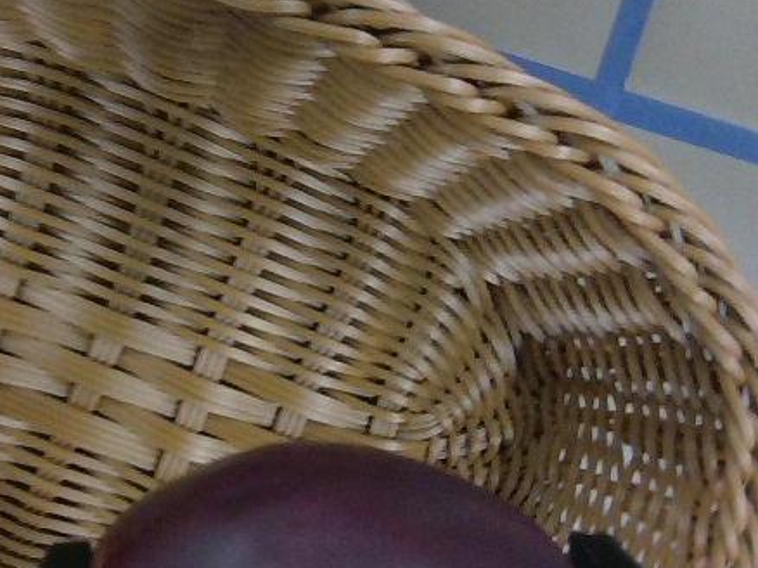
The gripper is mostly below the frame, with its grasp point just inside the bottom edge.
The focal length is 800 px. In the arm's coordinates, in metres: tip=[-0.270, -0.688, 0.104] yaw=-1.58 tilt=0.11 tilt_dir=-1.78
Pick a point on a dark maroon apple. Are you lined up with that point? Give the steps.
Dark maroon apple: at (300, 561)
Going straight down, the gripper lands at: (325, 558)
Error right in the picture ≈ -0.008 m
Error up in the picture ≈ 0.011 m
Picture right, in the arm's axes = (cos(yaw), sin(yaw)) = (cos(-1.58), sin(-1.58)) = (-0.009, -1.000)
Picture up, in the arm's axes = (-sin(yaw), cos(yaw)) = (1.000, -0.009)
Move = error right × picture right + error up × picture up = -0.008 × (-0.009, -1.000) + 0.011 × (1.000, -0.009) = (0.011, 0.008) m
New position = tip + move = (-0.270, -0.688) + (0.011, 0.008) = (-0.259, -0.680) m
Distance to move = √(0.011² + 0.008²) = 0.014 m
Lined up (within 0.02 m)? 0.014 < 0.02, so yes
